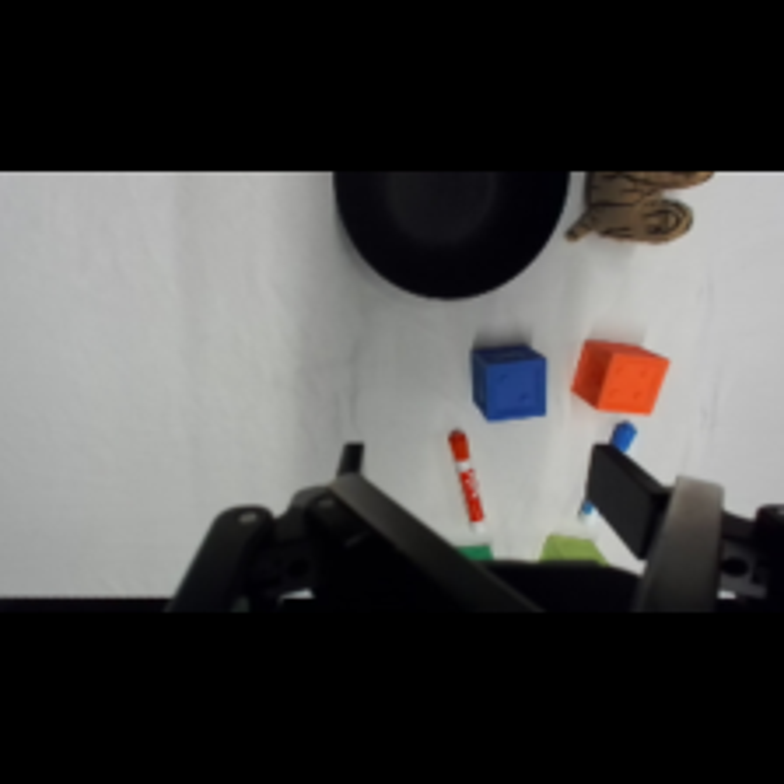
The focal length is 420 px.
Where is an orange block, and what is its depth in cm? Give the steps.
Pixel: (610, 376)
Edge pixels: (612, 409), (628, 348)
Apparent size = sqrt((628 - 612)^2 + (409 - 348)^2) = 63 px
Actual size: about 5.7 cm
Depth = focal length * actual size / apparent size = 420 * 5.7 / 63 = 38.0 cm
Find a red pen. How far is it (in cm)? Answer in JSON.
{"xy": [460, 442], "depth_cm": 44.2}
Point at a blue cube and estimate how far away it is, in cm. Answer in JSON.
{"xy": [509, 386], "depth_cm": 37.6}
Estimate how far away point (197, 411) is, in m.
0.42
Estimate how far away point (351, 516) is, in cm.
9.8
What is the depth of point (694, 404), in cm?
46.3
